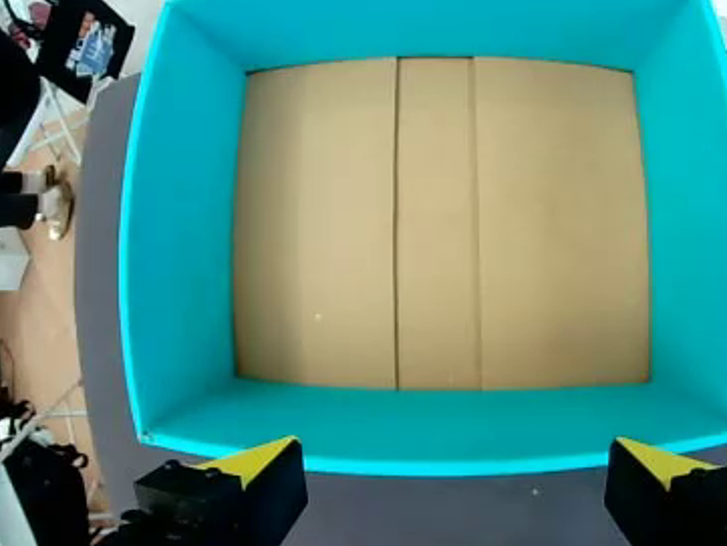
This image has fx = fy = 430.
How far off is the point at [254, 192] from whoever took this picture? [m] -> 0.364 meters
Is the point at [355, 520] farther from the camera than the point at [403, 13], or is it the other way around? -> The point at [355, 520]
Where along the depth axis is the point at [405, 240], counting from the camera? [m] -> 0.334 meters
